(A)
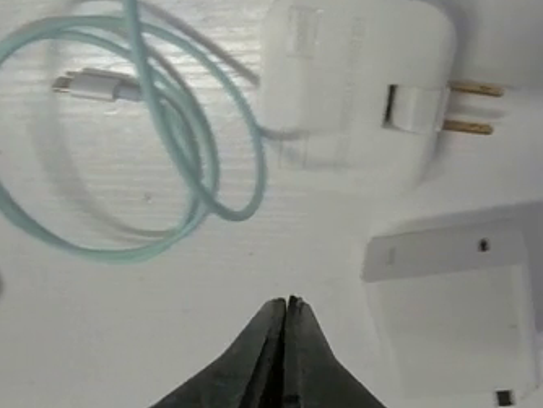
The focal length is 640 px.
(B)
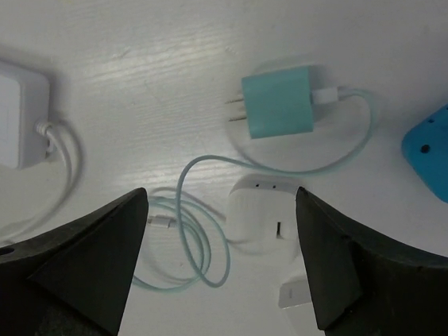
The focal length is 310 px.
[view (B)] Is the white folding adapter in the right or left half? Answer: Left.
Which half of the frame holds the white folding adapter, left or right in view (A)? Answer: Right.
